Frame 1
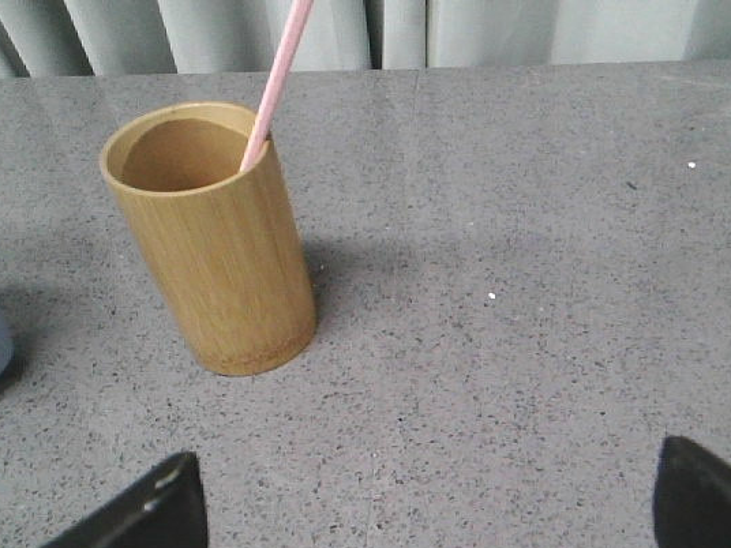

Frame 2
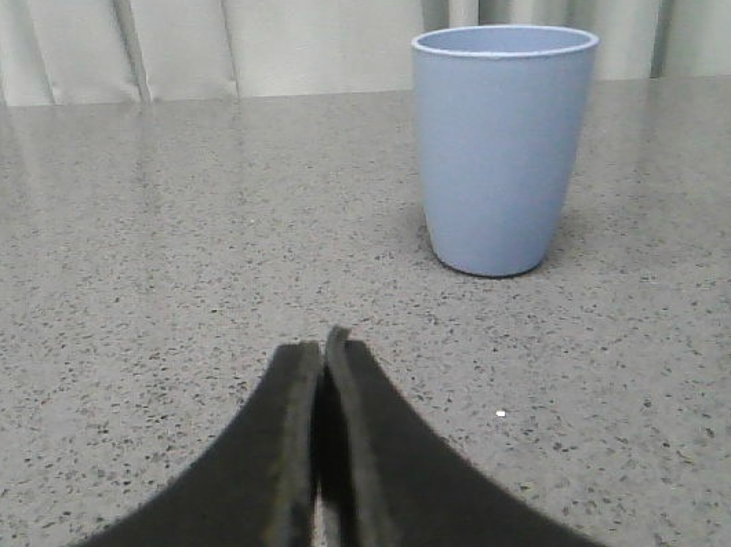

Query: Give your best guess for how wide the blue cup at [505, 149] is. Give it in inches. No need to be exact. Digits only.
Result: 3
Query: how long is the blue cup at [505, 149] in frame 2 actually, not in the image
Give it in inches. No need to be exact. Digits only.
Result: 5
